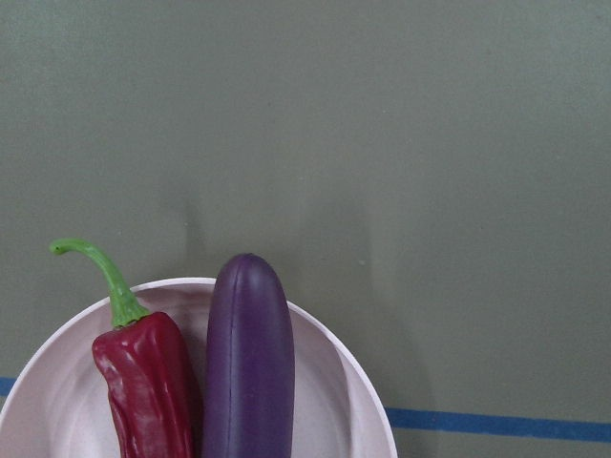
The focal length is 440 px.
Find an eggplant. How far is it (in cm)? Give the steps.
Location: (249, 396)
Edge pixels: (206, 355), (294, 358)
Size in the image = √((294 − 206)² + (358 − 355)²) = 88 px
Actual size ≈ 3.9 cm
Distance from the camera = focal length × actual size / size in the image = 440 × 3.9 / 88 = 19.5 cm
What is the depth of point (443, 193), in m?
0.245
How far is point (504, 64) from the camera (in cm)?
24.8
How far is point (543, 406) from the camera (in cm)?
23.6
